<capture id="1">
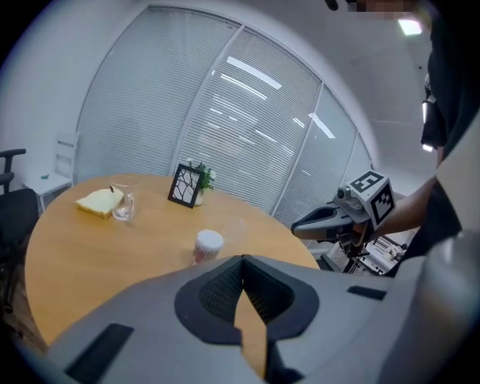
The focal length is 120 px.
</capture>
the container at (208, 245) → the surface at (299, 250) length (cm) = 43
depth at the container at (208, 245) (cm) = 20
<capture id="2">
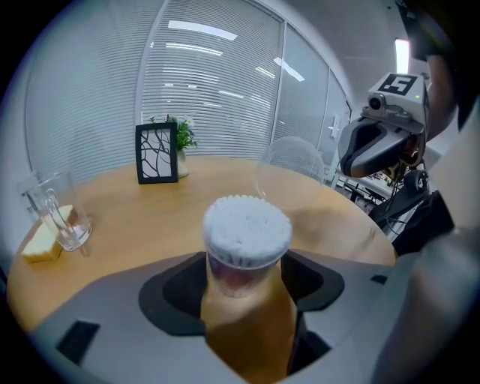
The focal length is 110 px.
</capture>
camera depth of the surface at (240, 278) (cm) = 7
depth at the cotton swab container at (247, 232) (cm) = 7
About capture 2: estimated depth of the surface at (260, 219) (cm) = 8
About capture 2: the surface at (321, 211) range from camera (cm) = 22
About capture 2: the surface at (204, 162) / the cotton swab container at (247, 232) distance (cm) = 52
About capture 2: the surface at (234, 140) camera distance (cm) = 87
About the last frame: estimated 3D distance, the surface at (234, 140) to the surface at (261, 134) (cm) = 28
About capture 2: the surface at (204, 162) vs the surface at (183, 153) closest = surface at (183, 153)
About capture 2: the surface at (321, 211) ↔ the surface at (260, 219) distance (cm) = 22
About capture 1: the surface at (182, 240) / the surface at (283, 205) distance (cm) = 121
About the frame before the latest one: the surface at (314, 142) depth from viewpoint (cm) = 117
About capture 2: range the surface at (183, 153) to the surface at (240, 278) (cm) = 34
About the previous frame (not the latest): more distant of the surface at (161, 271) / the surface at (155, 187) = surface at (155, 187)
